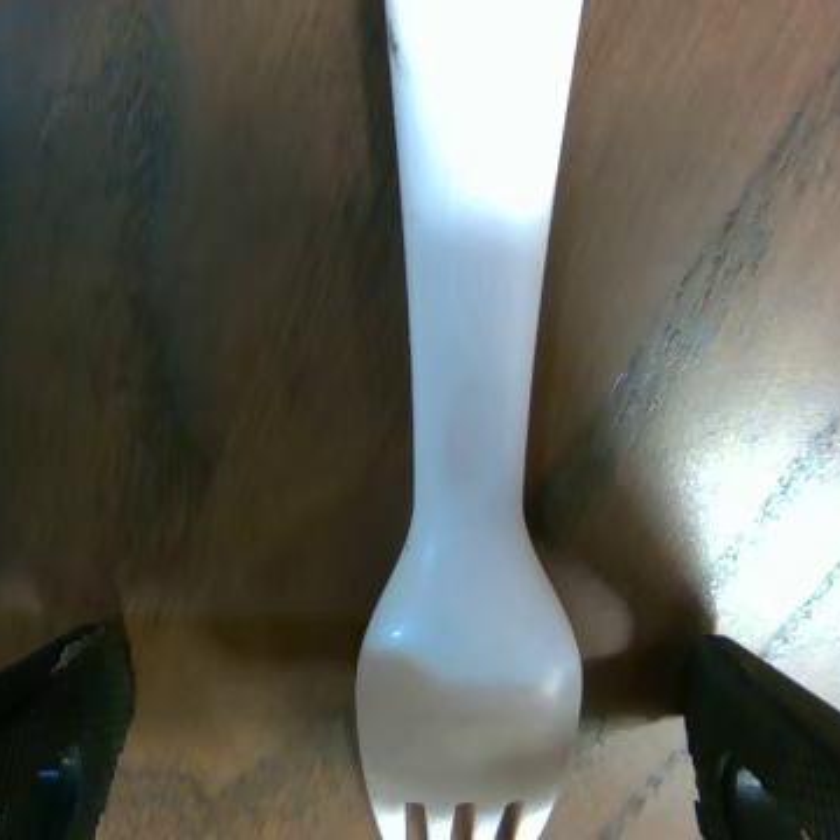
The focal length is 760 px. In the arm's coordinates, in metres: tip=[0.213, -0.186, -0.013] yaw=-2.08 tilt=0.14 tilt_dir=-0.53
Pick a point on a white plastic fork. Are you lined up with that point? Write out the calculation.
White plastic fork: at (467, 666)
Spot straight below the gripper: (395, 695)
Offset right in the image ≈ 0.008 m
Offset up in the image ≈ 0.010 m
Image right, in the arm's axes = (cos(yaw), sin(yaw)) = (cos(-2.08), sin(-2.08)) = (-0.487, -0.873)
Image up, in the arm's axes = (-sin(yaw), cos(yaw)) = (0.873, -0.487)
Move = offset right × image right + offset up × image up = 0.008 × (-0.487, -0.873) + 0.010 × (0.873, -0.487) = (0.005, -0.012) m
Goal = tip + move = (0.213, -0.186) + (0.005, -0.012) = (0.218, -0.198) m
Length of the move = √(0.005² + (-0.012)²) = 0.013 m
Lined up (within 0.02 m)? 0.013 < 0.02, so yes
